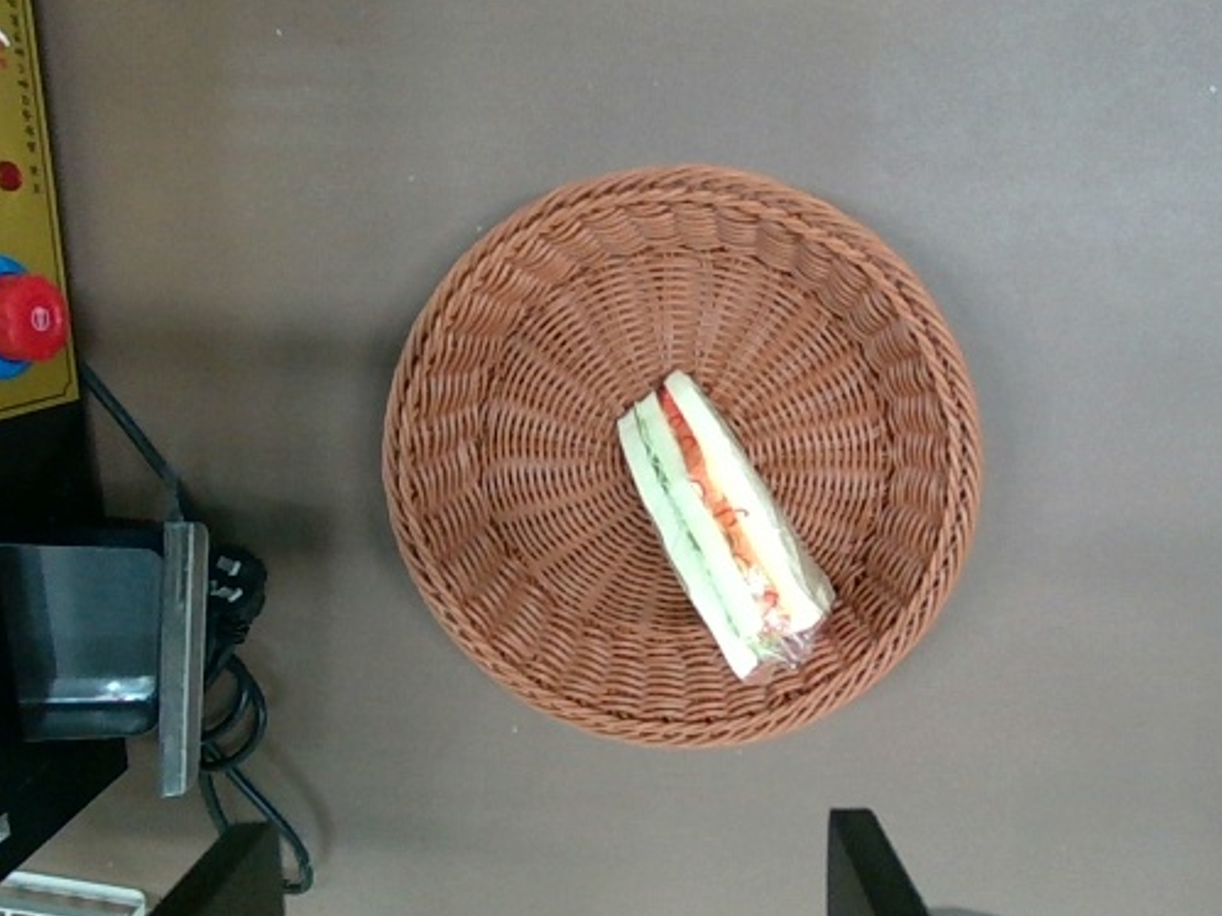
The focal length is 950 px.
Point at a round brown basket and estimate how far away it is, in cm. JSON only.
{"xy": [515, 312], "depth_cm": 48.4}
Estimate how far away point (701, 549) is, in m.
0.433
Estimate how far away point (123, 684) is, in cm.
50.8
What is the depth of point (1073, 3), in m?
0.455
